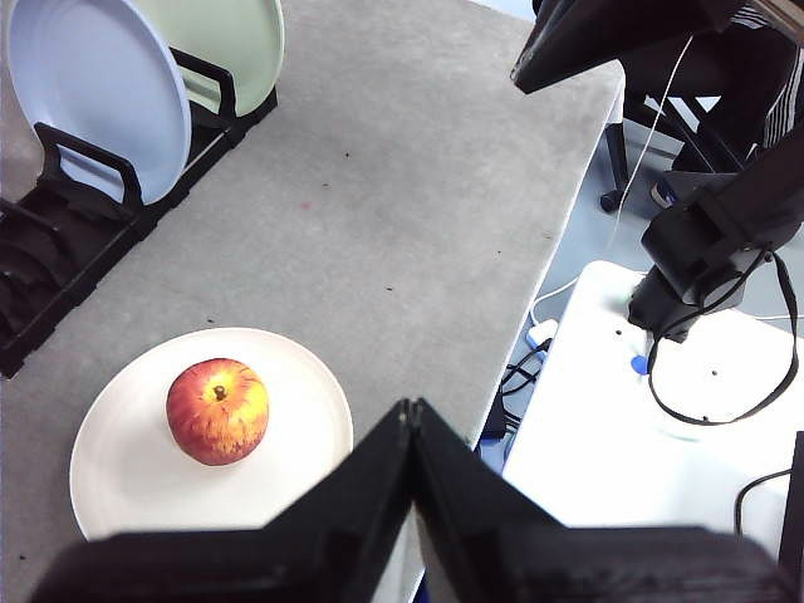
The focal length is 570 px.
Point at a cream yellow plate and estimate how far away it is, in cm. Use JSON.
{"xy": [127, 470], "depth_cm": 43.2}
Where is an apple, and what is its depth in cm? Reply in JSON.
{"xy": [217, 410], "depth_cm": 40.6}
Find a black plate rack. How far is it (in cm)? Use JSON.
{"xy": [52, 250], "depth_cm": 50.4}
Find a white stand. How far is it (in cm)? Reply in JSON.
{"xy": [653, 415], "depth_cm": 50.6}
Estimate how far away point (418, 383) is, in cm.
49.9
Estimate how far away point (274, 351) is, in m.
0.496
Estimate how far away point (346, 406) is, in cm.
47.1
